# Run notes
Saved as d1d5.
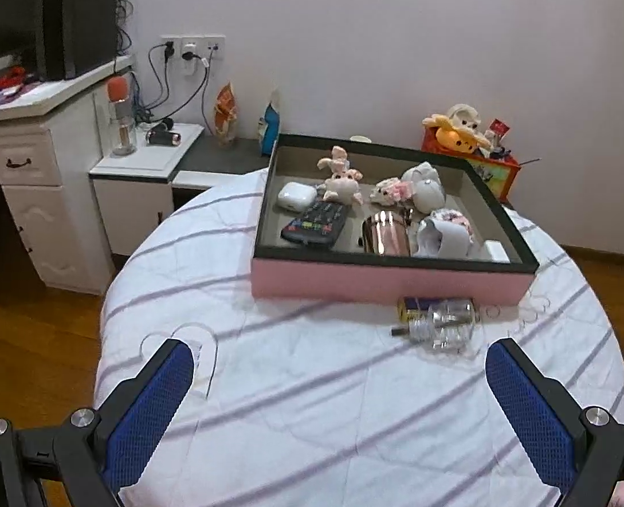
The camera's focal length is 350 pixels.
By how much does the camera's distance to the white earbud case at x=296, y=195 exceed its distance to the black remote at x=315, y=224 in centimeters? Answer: roughly 10 cm
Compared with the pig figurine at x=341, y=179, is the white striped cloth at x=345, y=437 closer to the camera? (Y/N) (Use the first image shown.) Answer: Y
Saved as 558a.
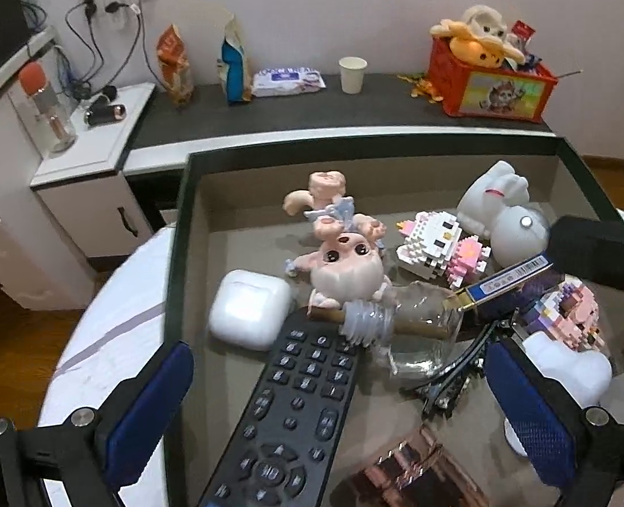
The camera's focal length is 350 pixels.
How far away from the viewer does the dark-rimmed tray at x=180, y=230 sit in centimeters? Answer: roughly 18 cm
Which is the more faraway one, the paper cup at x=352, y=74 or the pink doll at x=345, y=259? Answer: the paper cup
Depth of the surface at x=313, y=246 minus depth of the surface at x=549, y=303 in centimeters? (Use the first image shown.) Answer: roughly -6 cm
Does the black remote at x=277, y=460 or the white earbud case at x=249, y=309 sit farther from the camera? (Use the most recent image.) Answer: the white earbud case
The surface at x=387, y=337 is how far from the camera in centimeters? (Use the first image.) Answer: roughly 30 cm
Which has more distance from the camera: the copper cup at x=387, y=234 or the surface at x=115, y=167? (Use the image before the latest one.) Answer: the surface at x=115, y=167
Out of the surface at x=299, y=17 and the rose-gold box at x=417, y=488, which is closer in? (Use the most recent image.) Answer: the rose-gold box at x=417, y=488
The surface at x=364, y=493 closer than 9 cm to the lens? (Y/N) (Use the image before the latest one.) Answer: N
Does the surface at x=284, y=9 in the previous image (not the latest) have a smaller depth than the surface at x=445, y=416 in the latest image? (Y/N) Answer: N
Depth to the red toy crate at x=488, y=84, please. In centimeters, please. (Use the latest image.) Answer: roughly 75 cm
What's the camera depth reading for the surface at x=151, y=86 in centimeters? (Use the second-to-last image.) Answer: roughly 114 cm
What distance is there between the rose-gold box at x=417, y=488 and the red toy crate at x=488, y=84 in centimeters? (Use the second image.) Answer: roughly 93 cm
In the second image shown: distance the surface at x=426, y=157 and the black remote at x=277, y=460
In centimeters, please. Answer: roughly 20 cm
